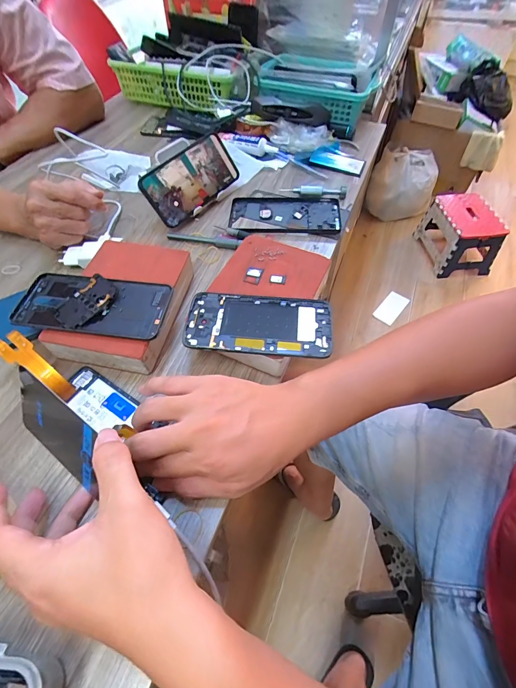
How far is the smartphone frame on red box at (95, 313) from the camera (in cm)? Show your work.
Edge pixels: (22, 297), (166, 312)
Real span ~ 15.9 cm
Span in pixels = sqrt((166 - 22)**2 + (312 - 297)**2) = 145 px
Focal length ~ 340 px
Depth = focal length * real span / span in pixels = 340 * 15.9 / 145 = 37.3 cm
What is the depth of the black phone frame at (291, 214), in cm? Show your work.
Edge pixels: (230, 214), (340, 217)
Real span ~ 16.9 cm
Span in pixels = sqrt((340 - 230)**2 + (217 - 214)**2) = 110 px
Depth = focal length * real span / span in pixels = 340 * 16.9 / 110 = 52.2 cm
